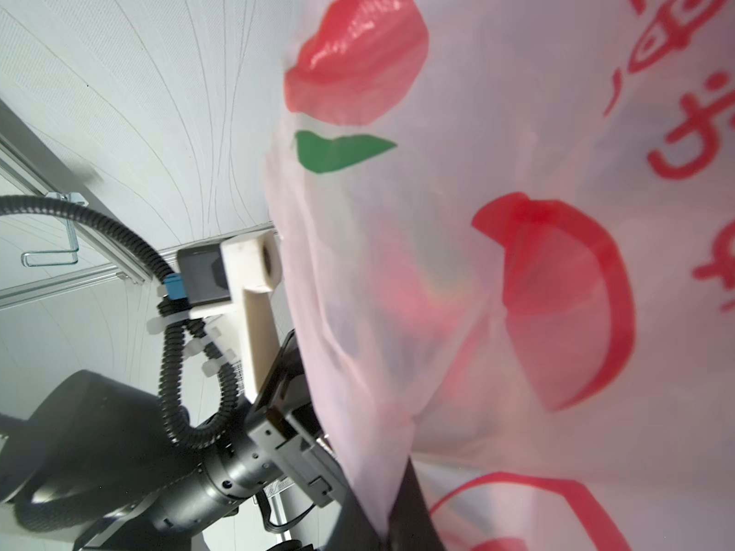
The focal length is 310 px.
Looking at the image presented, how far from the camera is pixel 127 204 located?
0.681m

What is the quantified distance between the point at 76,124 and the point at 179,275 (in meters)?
0.530

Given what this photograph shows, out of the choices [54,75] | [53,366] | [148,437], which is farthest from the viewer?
[53,366]

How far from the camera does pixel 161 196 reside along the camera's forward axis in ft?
2.300

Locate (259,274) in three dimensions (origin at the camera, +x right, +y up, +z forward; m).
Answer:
(-0.058, 0.000, 0.168)

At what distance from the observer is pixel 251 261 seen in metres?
0.167

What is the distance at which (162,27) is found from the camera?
0.437 m

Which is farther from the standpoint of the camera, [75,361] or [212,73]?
[75,361]

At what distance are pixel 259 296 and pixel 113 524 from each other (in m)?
0.161

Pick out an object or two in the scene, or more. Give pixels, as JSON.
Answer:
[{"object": "plastic bag", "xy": [549, 286]}]

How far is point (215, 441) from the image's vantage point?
0.203m

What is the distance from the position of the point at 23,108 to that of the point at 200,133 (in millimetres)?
234

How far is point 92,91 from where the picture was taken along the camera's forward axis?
0.467 m

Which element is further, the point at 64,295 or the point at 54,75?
the point at 64,295

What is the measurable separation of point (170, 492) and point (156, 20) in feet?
1.768

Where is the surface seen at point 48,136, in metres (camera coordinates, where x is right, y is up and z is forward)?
(-0.511, 0.208, 0.498)

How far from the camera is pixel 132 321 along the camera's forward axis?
825mm

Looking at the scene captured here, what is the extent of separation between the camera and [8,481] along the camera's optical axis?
0.483 ft
